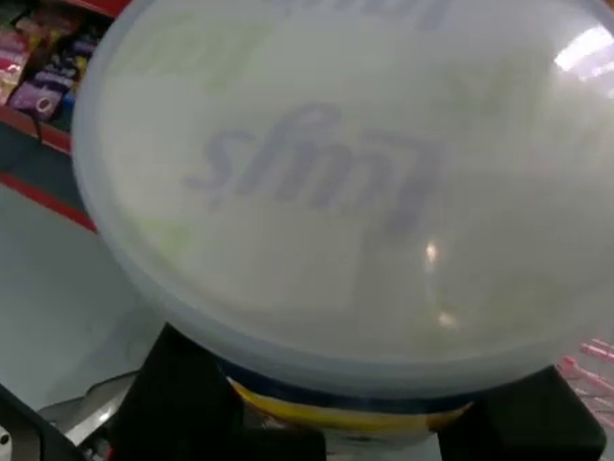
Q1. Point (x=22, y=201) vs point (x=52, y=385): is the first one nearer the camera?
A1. nope

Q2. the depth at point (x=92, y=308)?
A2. 121 cm

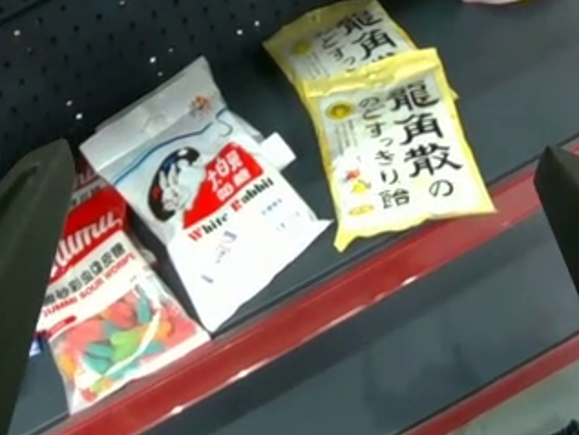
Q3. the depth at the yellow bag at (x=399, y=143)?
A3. 53 cm

